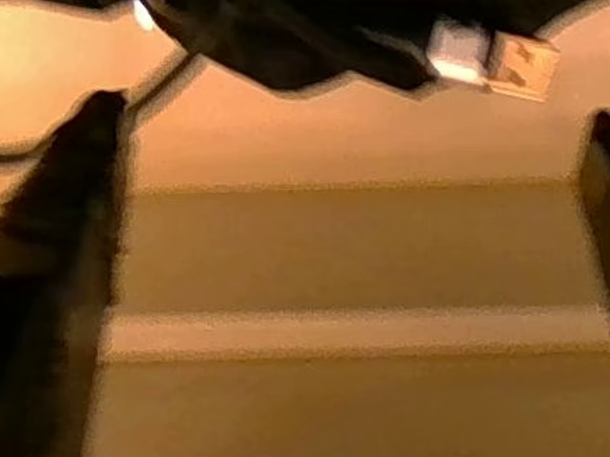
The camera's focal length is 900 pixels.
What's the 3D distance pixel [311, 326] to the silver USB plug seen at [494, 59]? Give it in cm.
Roughly 7.7 cm.
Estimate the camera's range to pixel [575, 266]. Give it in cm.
Roughly 23.7 cm.
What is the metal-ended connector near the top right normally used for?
It is normally plugged into a port to carry power or data.
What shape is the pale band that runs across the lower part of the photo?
It is a long, straight horizontal strip.
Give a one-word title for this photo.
Closeup
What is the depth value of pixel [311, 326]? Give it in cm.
Roughly 21.9 cm.
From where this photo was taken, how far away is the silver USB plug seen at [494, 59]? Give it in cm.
Roughly 19.1 cm.
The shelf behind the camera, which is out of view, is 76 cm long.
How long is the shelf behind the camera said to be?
76 cm
